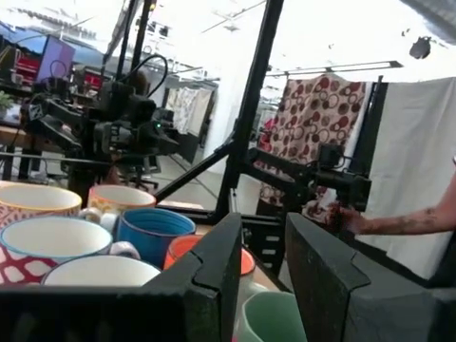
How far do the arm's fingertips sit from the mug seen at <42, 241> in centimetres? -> 22.6
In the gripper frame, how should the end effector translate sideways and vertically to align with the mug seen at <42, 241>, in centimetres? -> left by 17.3, down by 8.3
